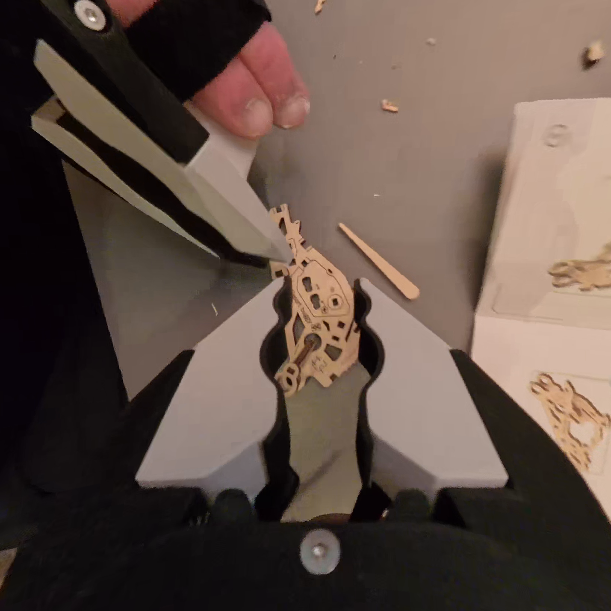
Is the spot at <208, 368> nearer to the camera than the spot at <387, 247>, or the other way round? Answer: the spot at <208, 368>
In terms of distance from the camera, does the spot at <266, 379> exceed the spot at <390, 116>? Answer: nope
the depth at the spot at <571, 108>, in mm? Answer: roughly 105 mm
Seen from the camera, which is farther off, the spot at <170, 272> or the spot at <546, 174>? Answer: the spot at <170, 272>
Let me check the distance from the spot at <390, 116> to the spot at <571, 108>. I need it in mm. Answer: roughly 81 mm
